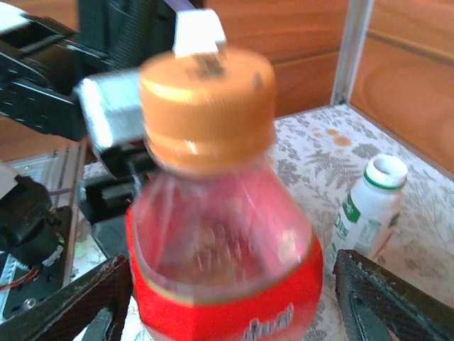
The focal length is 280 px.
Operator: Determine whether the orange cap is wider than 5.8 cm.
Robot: Nope
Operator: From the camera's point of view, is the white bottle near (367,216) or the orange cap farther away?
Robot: white bottle
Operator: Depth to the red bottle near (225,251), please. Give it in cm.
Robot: 7.1
